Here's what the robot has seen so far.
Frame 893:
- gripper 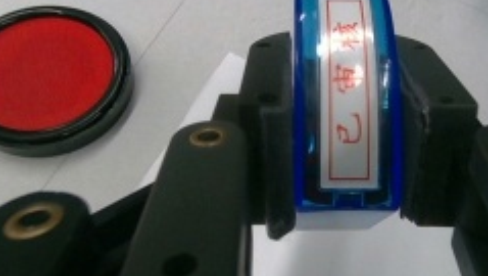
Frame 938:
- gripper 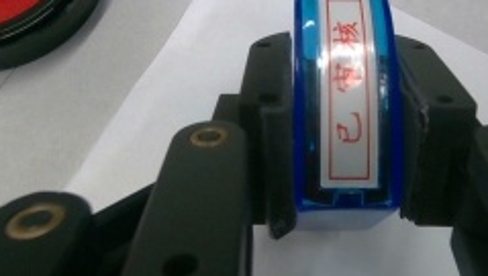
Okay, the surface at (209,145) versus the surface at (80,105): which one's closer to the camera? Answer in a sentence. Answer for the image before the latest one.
Between the surface at (209,145) and the surface at (80,105), the lens is nearest to the surface at (209,145).
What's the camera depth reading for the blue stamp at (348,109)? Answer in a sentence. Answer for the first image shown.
The z-distance from the camera to the blue stamp at (348,109) is 0.092 meters.
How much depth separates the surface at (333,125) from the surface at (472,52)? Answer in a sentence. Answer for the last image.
Seen from the camera, the surface at (472,52) lies further off than the surface at (333,125) by about 0.050 meters.
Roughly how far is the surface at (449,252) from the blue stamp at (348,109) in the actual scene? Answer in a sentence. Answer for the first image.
The vector from the surface at (449,252) to the blue stamp at (348,109) has a length of 0.128 meters.
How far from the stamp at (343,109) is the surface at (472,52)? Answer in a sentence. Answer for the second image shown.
The Euclidean distance from the surface at (472,52) to the stamp at (343,109) measures 0.080 meters.
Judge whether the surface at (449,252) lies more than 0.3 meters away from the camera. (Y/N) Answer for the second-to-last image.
N
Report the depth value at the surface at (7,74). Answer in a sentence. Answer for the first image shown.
In camera coordinates, the surface at (7,74) has a depth of 0.195 meters.
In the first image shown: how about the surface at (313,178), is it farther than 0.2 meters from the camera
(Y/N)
N
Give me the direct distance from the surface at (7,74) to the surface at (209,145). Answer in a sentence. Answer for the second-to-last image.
The surface at (7,74) and the surface at (209,145) sit about 0.150 meters from each other.
